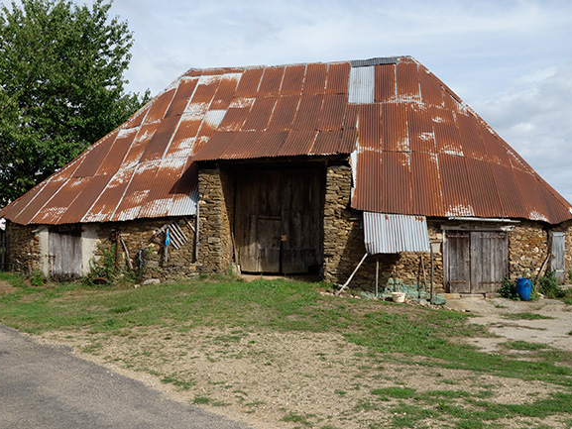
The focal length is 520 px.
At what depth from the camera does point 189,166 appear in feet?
62.5

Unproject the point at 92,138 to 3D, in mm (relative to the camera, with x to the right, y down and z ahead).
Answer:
(-10160, -4012, 27242)

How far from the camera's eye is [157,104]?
23295 millimetres

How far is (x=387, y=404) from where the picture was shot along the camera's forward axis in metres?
6.73

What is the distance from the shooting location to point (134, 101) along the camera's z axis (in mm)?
29053

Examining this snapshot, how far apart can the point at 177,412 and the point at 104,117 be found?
2298 centimetres

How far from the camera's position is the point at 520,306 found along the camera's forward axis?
15.6m

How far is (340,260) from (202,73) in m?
12.3

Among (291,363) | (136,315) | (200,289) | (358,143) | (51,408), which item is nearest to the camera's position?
(51,408)

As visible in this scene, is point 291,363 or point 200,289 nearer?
point 291,363

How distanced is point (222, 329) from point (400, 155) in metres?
9.83

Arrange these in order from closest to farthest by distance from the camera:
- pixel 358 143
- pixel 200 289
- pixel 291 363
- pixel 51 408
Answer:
pixel 51 408
pixel 291 363
pixel 200 289
pixel 358 143

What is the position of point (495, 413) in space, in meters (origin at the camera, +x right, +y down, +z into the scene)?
(2.54, 2.42, 6.33)

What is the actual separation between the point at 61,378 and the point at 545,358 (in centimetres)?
850

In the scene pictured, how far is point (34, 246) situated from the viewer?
19.6 metres

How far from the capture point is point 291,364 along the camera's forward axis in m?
8.78

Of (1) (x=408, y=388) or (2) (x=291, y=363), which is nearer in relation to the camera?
(1) (x=408, y=388)

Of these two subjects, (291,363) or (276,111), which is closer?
(291,363)

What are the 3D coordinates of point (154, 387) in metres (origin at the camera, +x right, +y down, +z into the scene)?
(-1.91, 2.52, 7.53)

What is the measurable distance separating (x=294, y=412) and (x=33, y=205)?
17349 millimetres

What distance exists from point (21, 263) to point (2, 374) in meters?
13.5

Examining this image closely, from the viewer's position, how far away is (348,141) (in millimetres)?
16674

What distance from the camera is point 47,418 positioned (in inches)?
247
